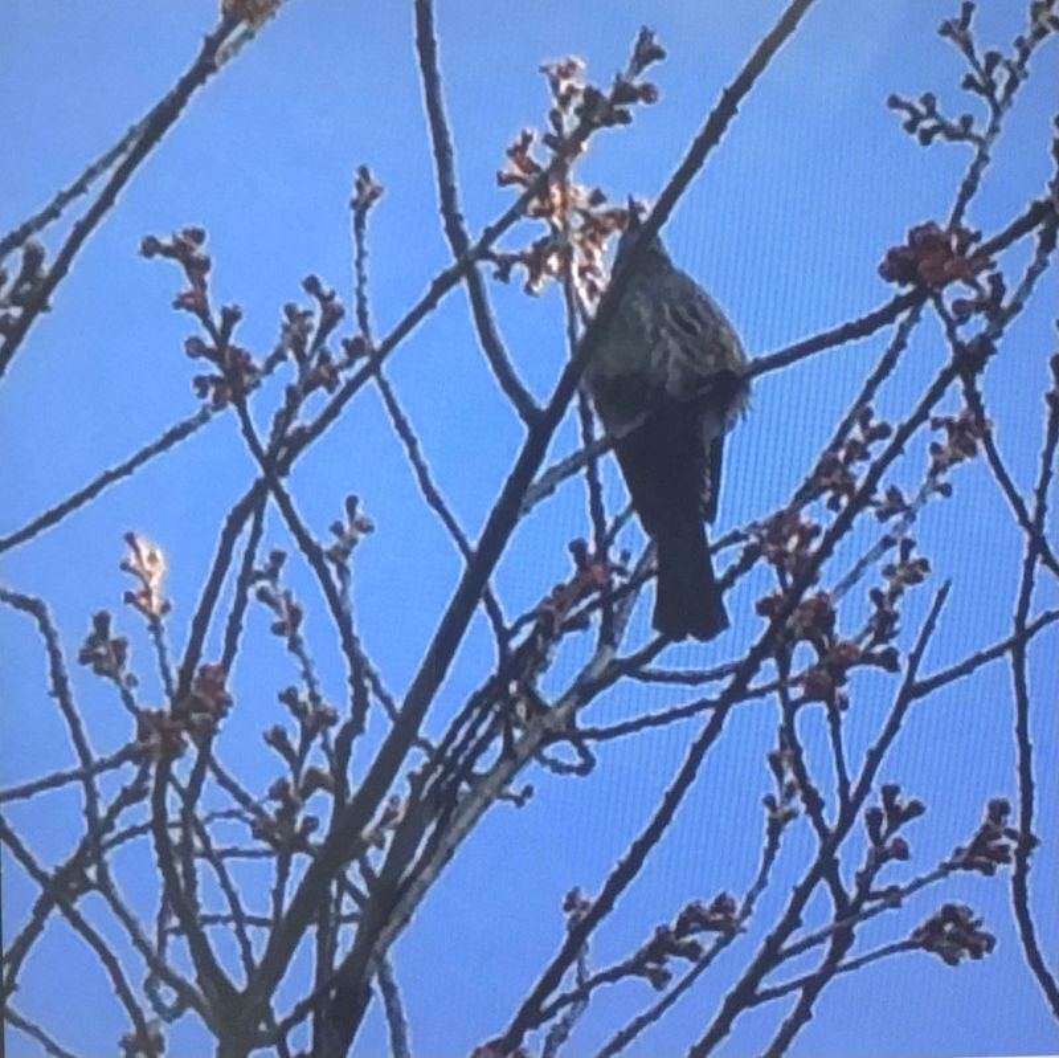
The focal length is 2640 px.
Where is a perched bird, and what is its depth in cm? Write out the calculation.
Location: (669, 423)
Opposite edges: (633, 208), (696, 637)
Span in pixels = sqrt((696 - 633)^2 + (637 - 208)^2) = 434 px
Actual span: about 25.0 cm
Depth = focal length * actual span / span in pixels = 2640 * 25.0 / 434 = 152.1 cm
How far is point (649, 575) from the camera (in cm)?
136.2
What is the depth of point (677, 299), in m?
1.518
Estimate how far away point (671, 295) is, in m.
1.513
